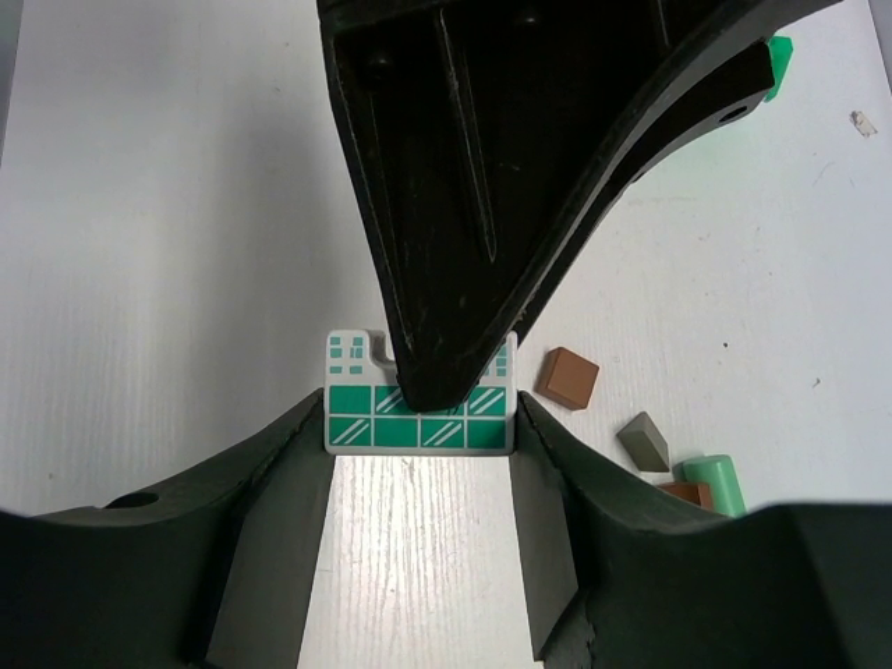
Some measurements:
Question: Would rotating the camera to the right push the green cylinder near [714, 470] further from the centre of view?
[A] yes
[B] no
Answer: B

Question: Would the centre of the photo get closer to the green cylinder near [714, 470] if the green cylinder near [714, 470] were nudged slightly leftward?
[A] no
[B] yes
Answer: B

